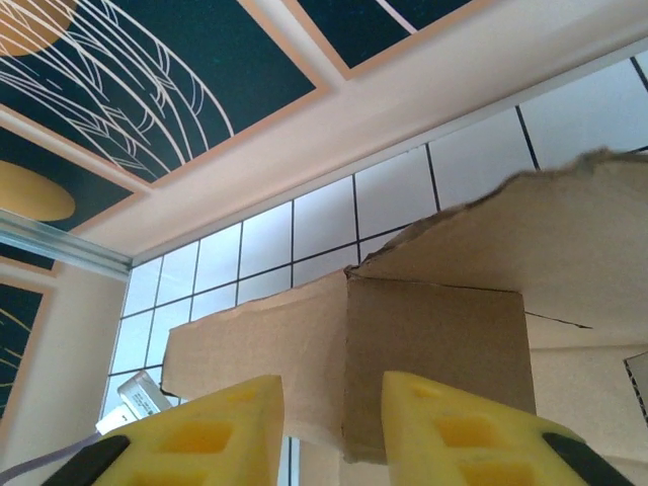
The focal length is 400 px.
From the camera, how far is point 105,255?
79 cm
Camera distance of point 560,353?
31 cm
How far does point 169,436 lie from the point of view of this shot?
7 cm
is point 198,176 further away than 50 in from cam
no
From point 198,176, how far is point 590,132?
48 cm
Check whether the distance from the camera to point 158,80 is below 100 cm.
yes
